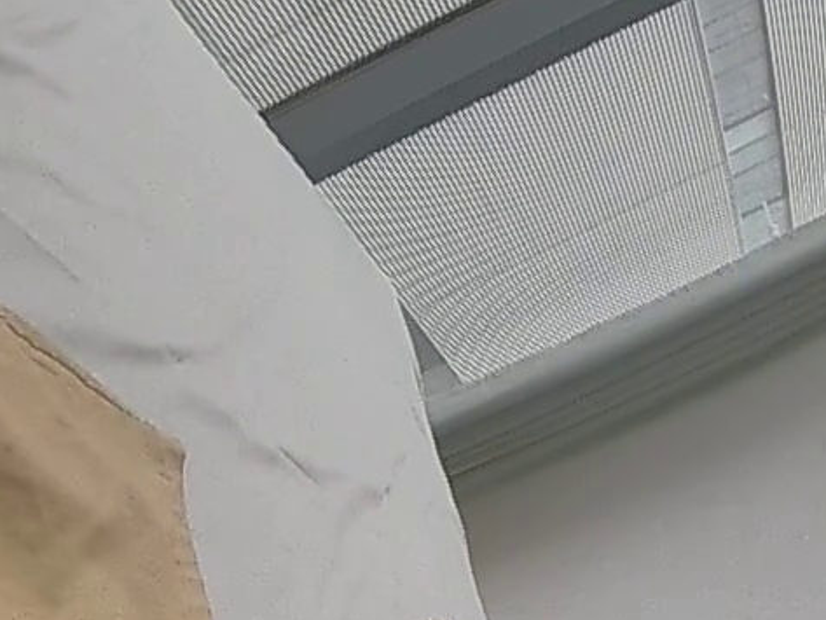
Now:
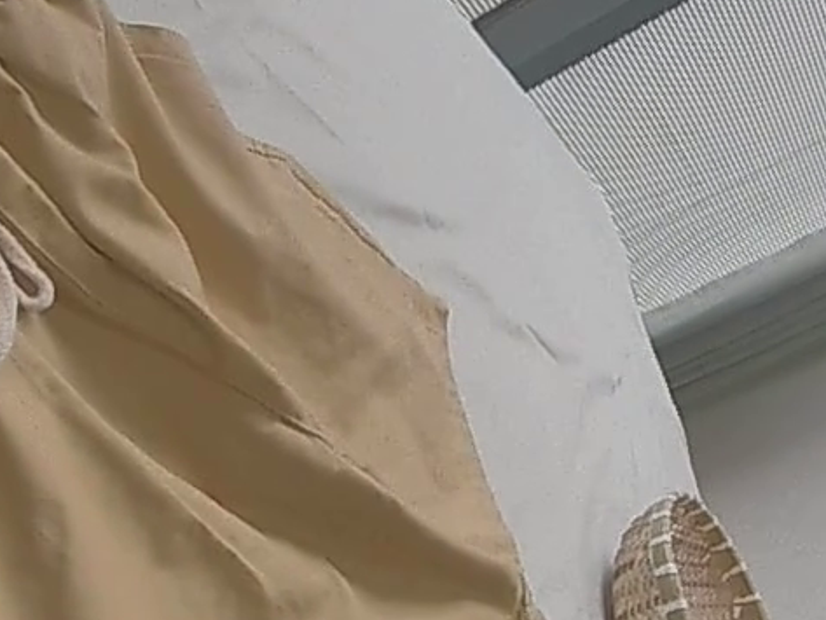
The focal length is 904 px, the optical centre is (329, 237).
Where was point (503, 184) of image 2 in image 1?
[272, 294]
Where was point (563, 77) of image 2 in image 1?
[365, 163]
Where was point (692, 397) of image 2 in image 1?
[477, 482]
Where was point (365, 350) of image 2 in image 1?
[76, 521]
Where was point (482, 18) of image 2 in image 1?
[279, 106]
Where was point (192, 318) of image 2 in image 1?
out of view
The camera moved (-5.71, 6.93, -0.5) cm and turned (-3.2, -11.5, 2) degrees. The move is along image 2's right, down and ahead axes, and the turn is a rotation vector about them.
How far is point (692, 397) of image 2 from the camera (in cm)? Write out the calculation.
In image 1: (477, 482)
Lens distortion: too large to triangulate
Estimated depth: about 212.6 cm
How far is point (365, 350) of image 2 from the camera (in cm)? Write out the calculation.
In image 1: (76, 521)
Lens distortion: too large to triangulate
Estimated depth: about 50.3 cm
